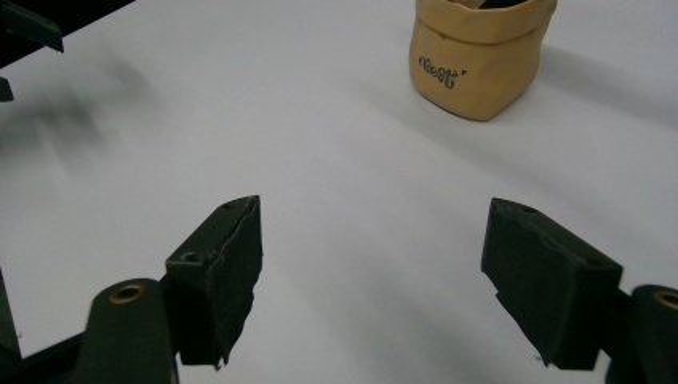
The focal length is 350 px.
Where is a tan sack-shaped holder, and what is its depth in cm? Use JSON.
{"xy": [477, 44], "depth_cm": 19.1}
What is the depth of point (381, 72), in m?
0.281
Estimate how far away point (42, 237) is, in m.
0.256
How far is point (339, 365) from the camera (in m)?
0.163
